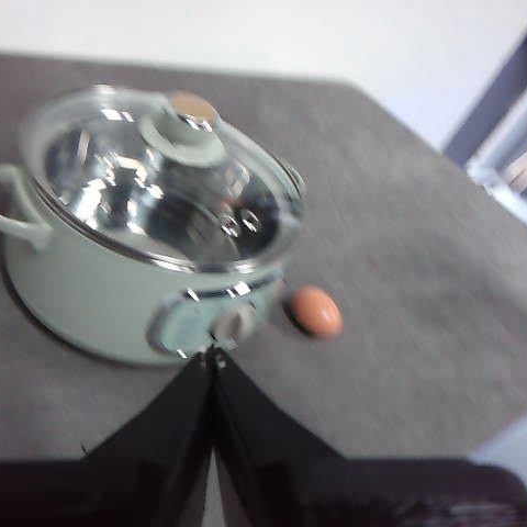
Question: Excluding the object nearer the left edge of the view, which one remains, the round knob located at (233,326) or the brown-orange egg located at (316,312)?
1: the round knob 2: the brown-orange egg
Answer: 2

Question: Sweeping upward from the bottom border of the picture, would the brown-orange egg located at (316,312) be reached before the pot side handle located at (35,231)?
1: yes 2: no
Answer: 1

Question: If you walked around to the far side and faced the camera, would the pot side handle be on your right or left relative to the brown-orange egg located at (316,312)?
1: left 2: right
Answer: 2

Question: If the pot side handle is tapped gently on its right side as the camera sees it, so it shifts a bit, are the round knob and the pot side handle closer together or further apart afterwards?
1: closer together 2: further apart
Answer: 2

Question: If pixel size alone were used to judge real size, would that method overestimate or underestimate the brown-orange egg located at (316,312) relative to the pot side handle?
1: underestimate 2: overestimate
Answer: 1

